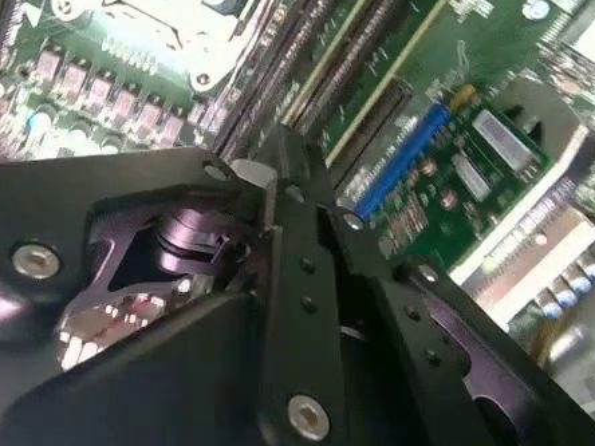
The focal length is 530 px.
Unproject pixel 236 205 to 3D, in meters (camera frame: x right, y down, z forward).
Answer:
(-0.014, -0.004, 0.119)

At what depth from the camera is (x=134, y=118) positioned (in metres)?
0.21

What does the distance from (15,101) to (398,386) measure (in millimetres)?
187

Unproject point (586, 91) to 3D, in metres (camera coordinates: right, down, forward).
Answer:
(0.112, -0.051, 0.212)

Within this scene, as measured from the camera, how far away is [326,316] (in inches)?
3.37

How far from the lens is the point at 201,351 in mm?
74

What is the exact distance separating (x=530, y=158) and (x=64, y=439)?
0.14m

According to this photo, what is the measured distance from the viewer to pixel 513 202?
0.513ft

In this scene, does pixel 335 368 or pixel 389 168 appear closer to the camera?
pixel 335 368

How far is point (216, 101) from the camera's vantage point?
205mm

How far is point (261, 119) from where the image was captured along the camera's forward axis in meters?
0.21

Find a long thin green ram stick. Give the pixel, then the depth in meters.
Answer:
(365,2), 0.186 meters

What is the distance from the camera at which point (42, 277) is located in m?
0.07

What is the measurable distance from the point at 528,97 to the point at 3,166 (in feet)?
0.51

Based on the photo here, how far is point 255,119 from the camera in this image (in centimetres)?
20.9

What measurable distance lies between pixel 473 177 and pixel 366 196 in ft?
0.20

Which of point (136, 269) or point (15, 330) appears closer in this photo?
point (15, 330)

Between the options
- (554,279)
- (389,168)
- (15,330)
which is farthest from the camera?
(554,279)
